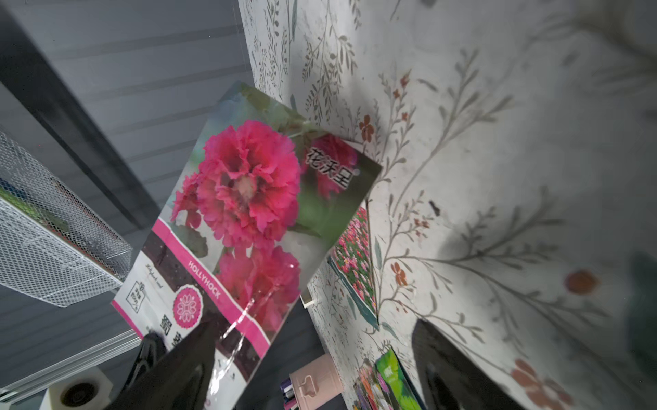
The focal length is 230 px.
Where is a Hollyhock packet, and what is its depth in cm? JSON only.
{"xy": [274, 182], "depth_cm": 12.7}
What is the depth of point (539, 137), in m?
0.06
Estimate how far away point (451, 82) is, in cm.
8.1
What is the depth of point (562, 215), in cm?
6.3
